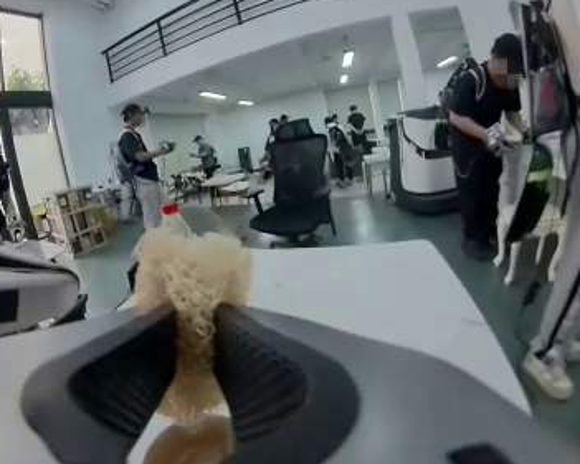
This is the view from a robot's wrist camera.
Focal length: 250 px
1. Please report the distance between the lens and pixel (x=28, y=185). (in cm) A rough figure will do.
240 centimeters
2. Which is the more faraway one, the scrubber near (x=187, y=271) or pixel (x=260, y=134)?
Pixel (x=260, y=134)
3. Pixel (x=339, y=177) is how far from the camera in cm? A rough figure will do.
470 centimeters
